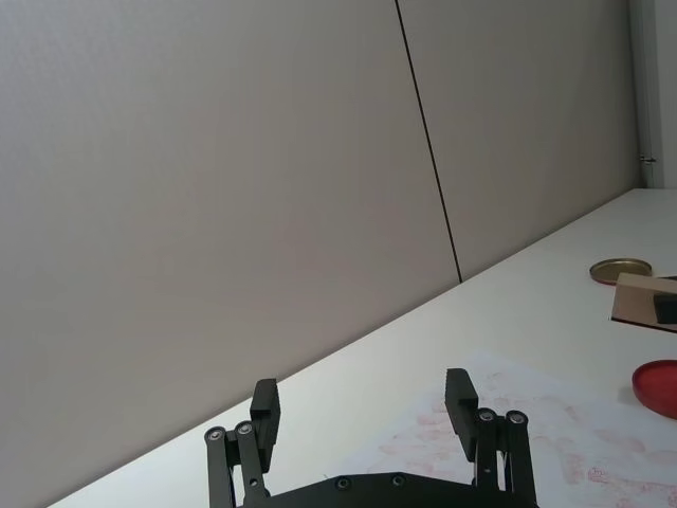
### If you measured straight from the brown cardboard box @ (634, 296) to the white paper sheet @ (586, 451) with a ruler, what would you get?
About 11.5 cm apart.

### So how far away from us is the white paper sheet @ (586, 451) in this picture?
The white paper sheet @ (586, 451) sits about 29.4 cm away.

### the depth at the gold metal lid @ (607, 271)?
Looks like 51.5 cm.

